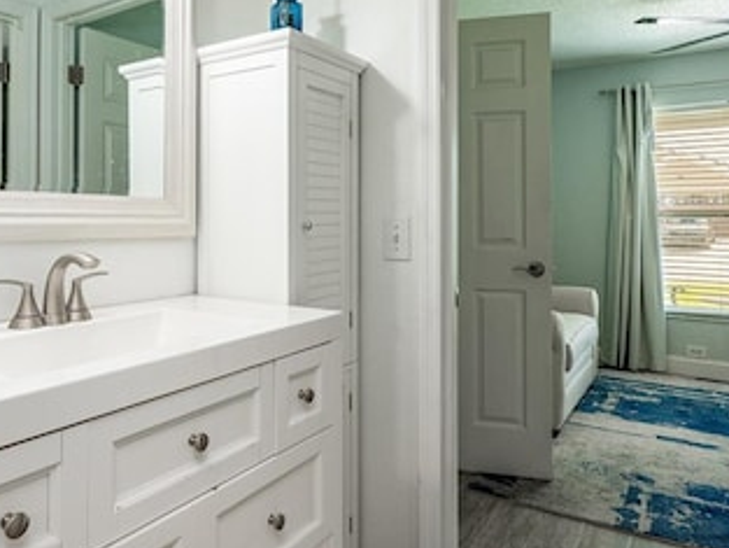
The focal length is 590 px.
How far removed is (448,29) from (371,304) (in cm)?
86

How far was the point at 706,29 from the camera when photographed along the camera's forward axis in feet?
13.6

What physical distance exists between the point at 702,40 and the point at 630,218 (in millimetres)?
1411

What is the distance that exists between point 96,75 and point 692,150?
4.85 meters

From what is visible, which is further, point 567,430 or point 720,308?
point 720,308

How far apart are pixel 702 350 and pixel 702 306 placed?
0.34 metres

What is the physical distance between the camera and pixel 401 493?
1.84 meters

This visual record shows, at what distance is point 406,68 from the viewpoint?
5.65ft

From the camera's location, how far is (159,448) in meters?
0.94

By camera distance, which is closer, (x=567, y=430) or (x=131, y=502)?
(x=131, y=502)

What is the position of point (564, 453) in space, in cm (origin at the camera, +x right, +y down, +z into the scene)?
(100, 90, 326)

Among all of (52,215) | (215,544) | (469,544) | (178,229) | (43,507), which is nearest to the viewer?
(43,507)

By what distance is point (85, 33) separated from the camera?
1.34m

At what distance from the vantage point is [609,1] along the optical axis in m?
3.58

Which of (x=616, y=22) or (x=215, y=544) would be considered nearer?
(x=215, y=544)

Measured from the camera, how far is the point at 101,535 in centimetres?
85

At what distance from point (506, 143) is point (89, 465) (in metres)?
2.43

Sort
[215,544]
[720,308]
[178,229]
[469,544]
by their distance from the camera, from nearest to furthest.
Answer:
[215,544], [178,229], [469,544], [720,308]

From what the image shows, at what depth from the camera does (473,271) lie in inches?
115

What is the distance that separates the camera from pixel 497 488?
2820 millimetres

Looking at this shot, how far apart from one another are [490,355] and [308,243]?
1.54 meters

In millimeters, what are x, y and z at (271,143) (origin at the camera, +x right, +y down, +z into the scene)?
(-259, -358, 1542)

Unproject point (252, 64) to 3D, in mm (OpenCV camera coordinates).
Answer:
(-314, -582, 1541)
